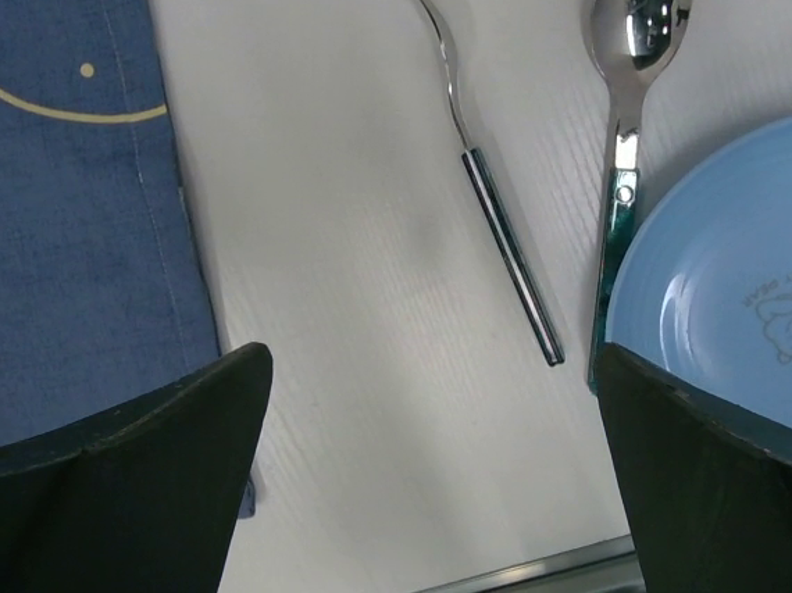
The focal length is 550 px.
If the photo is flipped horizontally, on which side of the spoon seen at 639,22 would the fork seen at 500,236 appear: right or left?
right
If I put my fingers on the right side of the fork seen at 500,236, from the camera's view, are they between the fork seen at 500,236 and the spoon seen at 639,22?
yes
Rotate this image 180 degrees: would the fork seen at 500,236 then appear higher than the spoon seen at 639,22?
yes
